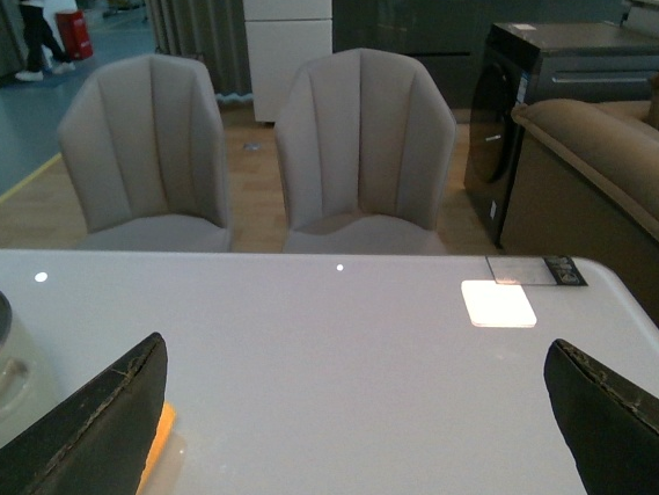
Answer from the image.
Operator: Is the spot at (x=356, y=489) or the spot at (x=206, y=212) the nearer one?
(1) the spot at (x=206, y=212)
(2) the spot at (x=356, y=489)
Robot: (2)
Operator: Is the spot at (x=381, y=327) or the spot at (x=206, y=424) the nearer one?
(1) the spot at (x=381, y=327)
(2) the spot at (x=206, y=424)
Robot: (2)
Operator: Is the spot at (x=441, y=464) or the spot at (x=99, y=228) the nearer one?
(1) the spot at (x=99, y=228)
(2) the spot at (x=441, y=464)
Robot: (2)
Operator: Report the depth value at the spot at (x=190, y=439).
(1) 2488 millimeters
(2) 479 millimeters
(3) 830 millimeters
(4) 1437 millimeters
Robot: (2)
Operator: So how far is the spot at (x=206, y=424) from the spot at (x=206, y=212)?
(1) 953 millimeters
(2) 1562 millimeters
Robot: (1)
